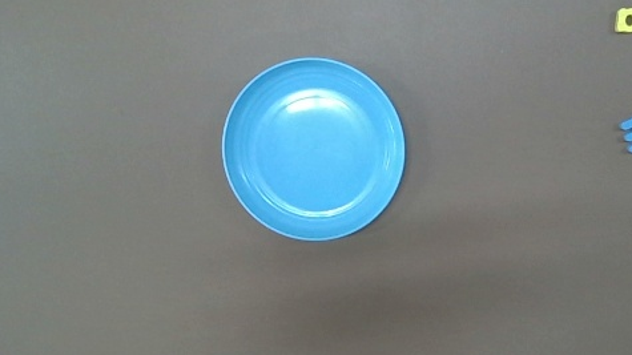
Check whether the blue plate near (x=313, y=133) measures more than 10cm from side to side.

yes

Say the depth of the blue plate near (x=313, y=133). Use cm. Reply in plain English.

Depth: 57.0cm.

